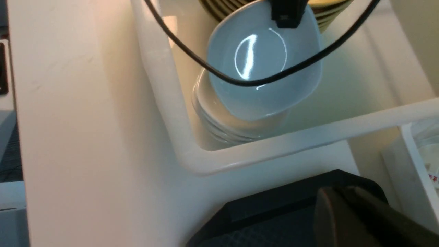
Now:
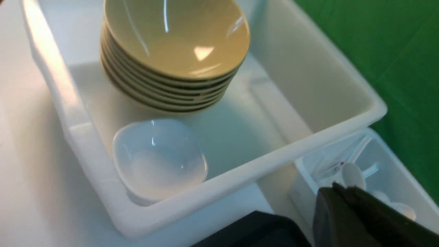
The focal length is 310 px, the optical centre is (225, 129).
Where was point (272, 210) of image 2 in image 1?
[357, 170]
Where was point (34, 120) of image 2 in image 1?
[122, 37]
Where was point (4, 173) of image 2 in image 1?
[93, 91]
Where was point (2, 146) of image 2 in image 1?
[92, 62]
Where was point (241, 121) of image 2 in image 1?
[342, 60]
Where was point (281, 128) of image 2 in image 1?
[390, 74]
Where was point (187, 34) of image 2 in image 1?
out of view
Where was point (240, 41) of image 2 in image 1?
out of view
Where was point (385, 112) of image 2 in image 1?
out of view
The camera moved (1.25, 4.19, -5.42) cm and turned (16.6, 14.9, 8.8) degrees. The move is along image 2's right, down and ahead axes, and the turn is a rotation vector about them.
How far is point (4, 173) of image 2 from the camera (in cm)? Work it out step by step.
Match in image 1: (93, 91)
Lens distortion: small
Corrected for the turn = (93, 91) rotated by (-16.6, -14.9, -8.8) degrees = (-18, 215)
Parallax in y = 215 − 173 = 42 px
Pixels from centre = 215 − 129 = 86 px
Depth = (focal length × move down − pixels from centre × move ahead) ÷ parallax = (310 × 4.19 − 86 × (-5.42)) ÷ 42 = (1298.9 − (-466.12)) ÷ 42 = 1765.02 ÷ 42 = 42.0 cm
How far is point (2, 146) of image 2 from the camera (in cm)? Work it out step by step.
Match in image 1: (92, 62)
Lens distortion: small
Corrected for the turn = (92, 62) rotated by (-16.6, -14.9, -8.8) degrees = (-19, 181)
Parallax in y = 181 − 146 = 35 px
Pixels from centre = 181 − 129 = 52 px
Depth = (focal length × move down − pixels from centre × move ahead) ÷ parallax = (310 × 4.19 − 52 × (-5.42)) ÷ 35 = (1298.9 − (-281.84)) ÷ 35 = 1580.74 ÷ 35 = 45.2 cm
